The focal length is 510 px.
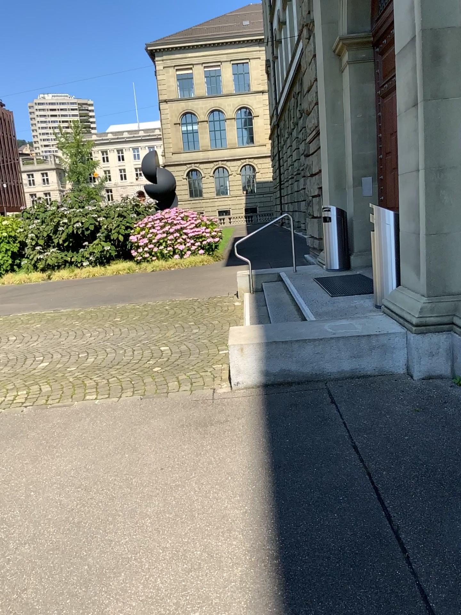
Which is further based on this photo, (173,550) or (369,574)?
(173,550)

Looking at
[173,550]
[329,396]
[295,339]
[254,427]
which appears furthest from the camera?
[295,339]

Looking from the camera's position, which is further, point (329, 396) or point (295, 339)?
point (295, 339)

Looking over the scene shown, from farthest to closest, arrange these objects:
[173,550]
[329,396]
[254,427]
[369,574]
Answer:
1. [329,396]
2. [254,427]
3. [173,550]
4. [369,574]

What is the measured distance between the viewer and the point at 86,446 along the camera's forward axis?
3549mm

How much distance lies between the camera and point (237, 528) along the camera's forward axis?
2516 mm

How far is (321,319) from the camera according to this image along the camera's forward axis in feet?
15.8

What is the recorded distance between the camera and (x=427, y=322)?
4.13m

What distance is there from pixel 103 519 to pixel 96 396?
2165mm

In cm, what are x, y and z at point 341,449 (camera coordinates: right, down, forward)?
(69, 92, 316)

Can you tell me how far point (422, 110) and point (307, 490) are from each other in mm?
3014

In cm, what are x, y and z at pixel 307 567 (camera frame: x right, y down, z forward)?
(33, 114, 220)

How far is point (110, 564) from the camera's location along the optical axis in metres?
2.35

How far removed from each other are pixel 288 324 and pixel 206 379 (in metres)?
0.97

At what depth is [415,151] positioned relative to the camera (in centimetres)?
420

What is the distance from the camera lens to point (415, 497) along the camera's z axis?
2602 millimetres

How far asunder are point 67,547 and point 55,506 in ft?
1.34

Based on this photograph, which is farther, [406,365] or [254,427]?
[406,365]

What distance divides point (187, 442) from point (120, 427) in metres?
0.62

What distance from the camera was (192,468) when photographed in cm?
314

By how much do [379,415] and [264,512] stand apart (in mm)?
1292

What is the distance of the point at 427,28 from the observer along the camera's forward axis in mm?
4000

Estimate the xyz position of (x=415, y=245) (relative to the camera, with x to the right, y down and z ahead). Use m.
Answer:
(1.56, -0.47, 4.29)
